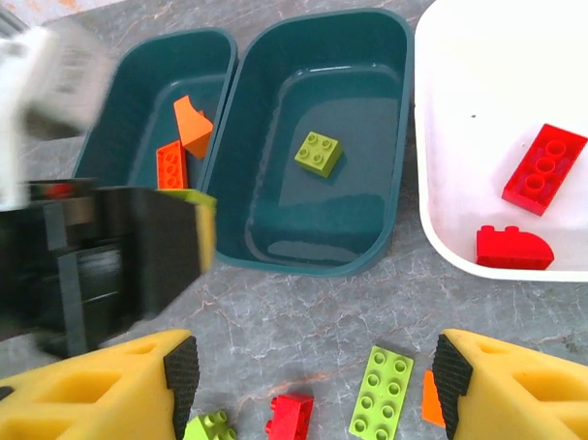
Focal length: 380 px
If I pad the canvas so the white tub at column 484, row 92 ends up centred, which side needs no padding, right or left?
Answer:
left
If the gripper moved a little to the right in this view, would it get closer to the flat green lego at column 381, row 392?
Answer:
yes
